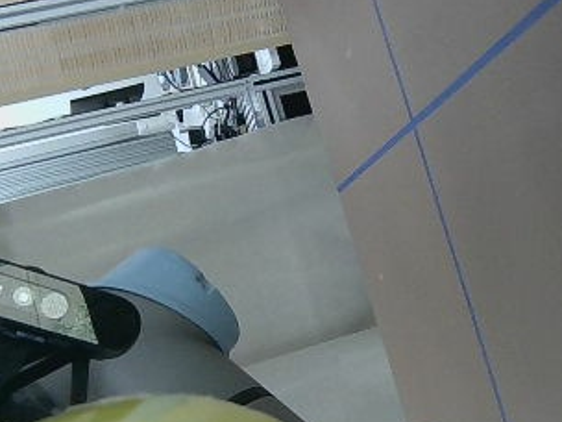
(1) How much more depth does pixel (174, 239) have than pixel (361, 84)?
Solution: Approximately 0.725 m
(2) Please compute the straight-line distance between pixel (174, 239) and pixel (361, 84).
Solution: Approximately 0.833 m
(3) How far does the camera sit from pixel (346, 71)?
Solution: Approximately 1.194 m
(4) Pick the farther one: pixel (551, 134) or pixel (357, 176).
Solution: Pixel (357, 176)
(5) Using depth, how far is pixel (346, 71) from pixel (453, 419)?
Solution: Approximately 0.498 m
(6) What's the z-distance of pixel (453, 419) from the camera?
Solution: Approximately 1.122 m
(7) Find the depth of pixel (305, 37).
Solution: Approximately 1.337 m
